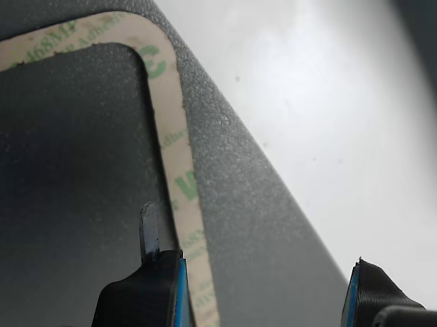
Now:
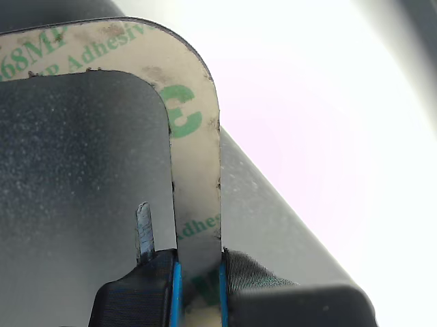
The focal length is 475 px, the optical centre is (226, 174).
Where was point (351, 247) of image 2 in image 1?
[341, 236]
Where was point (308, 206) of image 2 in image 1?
[305, 190]
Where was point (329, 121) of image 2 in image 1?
[331, 105]
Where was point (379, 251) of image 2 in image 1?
[367, 241]
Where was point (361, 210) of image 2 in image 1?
[353, 198]
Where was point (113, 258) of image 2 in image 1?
[106, 241]
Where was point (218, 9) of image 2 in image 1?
out of view
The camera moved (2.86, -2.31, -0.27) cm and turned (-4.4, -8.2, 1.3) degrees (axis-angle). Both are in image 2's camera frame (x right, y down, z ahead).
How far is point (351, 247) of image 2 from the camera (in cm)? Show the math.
Match in image 1: (341, 236)
Lens distortion: too large to triangulate
Depth by eye ≈ 21.7 cm
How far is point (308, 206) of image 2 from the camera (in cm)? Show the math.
Match in image 1: (305, 190)
Lens distortion: small
With the camera's turn undone = (305, 190) rotated by (4.4, 8.2, -1.3) degrees = (377, 151)
Shift in x = 377 − 308 = 69 px
Pixels from centre = 377 − 226 = 151 px
Depth = (focal length × move right − pixels from centre × move ahead) ÷ shift = (475 × 2.86 − 151 × (-0.27)) ÷ 69 = (1358.5 − (-40.77)) ÷ 69 = 1399.27 ÷ 69 = 20.3 cm
